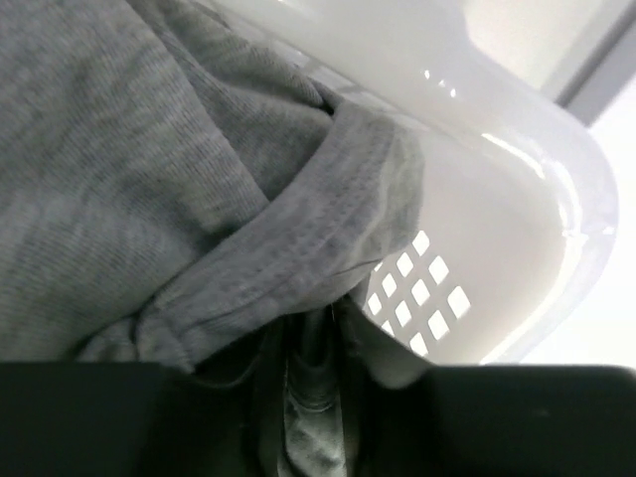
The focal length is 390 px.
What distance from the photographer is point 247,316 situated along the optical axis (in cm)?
10.7

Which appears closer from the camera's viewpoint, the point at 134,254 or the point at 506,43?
the point at 134,254

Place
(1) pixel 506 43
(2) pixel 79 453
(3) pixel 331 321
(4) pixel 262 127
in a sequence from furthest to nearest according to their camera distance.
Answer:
(1) pixel 506 43 > (4) pixel 262 127 > (3) pixel 331 321 > (2) pixel 79 453

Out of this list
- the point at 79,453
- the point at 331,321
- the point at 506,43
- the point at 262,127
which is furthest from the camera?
the point at 506,43

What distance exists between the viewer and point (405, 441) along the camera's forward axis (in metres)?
0.030

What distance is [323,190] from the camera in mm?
118

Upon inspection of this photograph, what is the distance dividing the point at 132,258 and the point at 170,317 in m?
0.019

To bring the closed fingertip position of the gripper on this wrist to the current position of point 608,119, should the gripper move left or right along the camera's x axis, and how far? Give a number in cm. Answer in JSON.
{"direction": "right", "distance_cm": 12.1}

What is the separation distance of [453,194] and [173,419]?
7.42 inches

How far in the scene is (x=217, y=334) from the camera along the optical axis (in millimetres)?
107

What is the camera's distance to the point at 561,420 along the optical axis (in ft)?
0.102

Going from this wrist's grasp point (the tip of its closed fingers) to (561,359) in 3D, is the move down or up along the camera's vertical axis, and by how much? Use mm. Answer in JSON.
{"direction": "down", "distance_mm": 61}

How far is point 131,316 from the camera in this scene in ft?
0.370

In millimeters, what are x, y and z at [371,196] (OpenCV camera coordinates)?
(16, -14, 118)

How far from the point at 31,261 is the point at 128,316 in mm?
29

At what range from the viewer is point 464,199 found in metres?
0.197

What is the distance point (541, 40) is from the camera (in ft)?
0.523

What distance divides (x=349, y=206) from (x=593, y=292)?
198 mm

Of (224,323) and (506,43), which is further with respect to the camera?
(506,43)

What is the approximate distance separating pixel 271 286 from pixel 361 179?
0.043 metres

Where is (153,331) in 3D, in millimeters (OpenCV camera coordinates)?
(-46, 25, 107)

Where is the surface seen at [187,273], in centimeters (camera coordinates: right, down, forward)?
(-3.8, 0.9, 11.2)

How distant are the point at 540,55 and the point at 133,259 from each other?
17.6cm

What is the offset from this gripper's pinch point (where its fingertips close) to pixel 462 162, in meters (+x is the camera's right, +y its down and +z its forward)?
(0.072, -0.058, 0.039)

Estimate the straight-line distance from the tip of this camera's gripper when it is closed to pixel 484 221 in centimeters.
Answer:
10.5

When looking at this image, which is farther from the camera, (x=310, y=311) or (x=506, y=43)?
(x=506, y=43)

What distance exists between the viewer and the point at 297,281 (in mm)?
110
